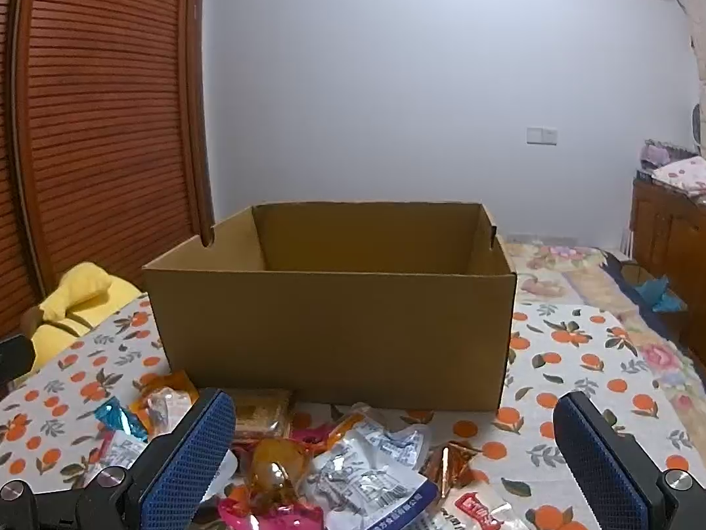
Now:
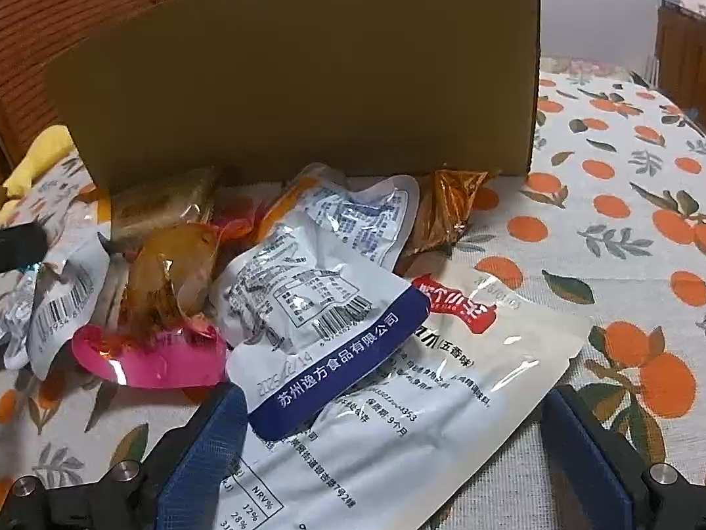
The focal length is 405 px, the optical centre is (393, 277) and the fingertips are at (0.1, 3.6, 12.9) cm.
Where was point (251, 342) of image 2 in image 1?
[339, 510]
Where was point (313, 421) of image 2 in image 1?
out of view
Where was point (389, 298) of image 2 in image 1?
[416, 486]
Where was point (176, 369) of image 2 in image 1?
[292, 528]
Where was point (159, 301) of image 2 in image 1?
[282, 490]
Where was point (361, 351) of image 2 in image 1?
[404, 513]
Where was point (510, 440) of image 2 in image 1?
out of view
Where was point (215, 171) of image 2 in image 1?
[288, 394]
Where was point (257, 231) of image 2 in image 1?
[326, 443]
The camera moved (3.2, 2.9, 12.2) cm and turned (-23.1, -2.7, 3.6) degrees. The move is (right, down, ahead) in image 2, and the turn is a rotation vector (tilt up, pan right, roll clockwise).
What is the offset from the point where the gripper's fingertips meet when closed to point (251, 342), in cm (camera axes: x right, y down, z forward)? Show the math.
In image 1: (339, 510)
Lens distortion: large, but it has little effect on this depth
Corrected for the turn = (339, 510) rotated by (23.1, 2.7, -3.6) degrees = (372, 327)
Disparity in x = 372 - 251 = 121 px
Pixels from centre = 372 - 393 = -21 px
Depth = (focal length * move right - pixels from centre * move ahead) / disparity = (405 * 3.2 - (-21) * 12.2) / 121 = (1296 - (-256.2)) / 121 = 1552.2 / 121 = 12.8 cm
Right of the camera: about -4.8 cm
Down from the camera: about 2.2 cm
From the fingertips = (right, down, depth) - fingertips = (-4.8, 2.2, 12.8) - (0.1, 3.6, 12.9) = (-4.9, -1.4, -0.1) cm
Would closing now pinch that exact spot? maybe
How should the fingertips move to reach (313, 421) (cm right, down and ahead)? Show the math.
In image 1: out of view, so can't triangulate
Depth: about 10.9 cm
Right of the camera: about -2.3 cm
Down from the camera: about 4.1 cm
From the fingertips = (right, down, depth) - fingertips = (-2.3, 4.1, 10.9) - (0.1, 3.6, 12.9) = (-2.4, 0.5, -2.0) cm
Would closing now pinch that exact spot? maybe
